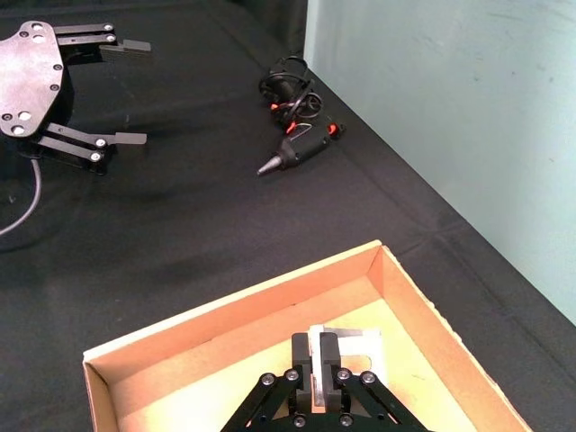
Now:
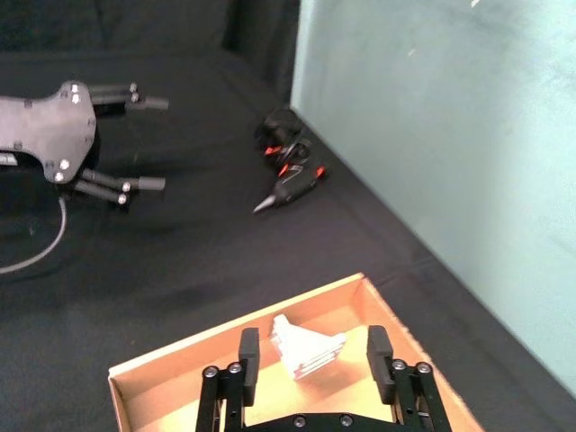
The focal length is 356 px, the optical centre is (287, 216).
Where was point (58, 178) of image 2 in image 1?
[17, 131]
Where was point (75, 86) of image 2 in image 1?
[37, 27]
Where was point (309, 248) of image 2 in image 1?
[320, 214]
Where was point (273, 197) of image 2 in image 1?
[279, 157]
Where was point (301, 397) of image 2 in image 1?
hidden
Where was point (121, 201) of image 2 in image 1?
[94, 157]
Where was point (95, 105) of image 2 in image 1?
[63, 47]
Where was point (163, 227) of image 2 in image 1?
[156, 192]
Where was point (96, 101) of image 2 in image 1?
[64, 42]
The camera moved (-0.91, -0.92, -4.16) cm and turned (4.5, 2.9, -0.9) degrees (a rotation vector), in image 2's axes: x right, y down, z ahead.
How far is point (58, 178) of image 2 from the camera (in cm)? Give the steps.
In image 1: (17, 131)
Lens distortion: small
Corrected for the turn = (17, 131) rotated by (-4.5, -2.9, 0.9) degrees = (-7, 153)
Shift in x = -7 - 58 = -65 px
Pixels from centre = -7 - 287 = -294 px
Depth = (focal length * move right - pixels from centre * move ahead) / shift = (356 * (-0.91) - (-294) * (-4.16)) / (-65) = (-323.96 - 1223.04) / (-65) = -1547 / (-65) = 23.8 cm
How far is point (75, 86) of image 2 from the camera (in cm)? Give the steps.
In image 1: (37, 27)
Lens distortion: small
Corrected for the turn = (37, 27) rotated by (-4.5, -2.9, 0.9) degrees = (22, 51)
Shift in x = 22 - 75 = -53 px
Pixels from centre = 22 - 287 = -265 px
Depth = (focal length * move right - pixels from centre * move ahead) / shift = (356 * (-0.91) - (-265) * (-4.16)) / (-53) = (-323.96 - 1102.4) / (-53) = -1426.36 / (-53) = 26.9 cm
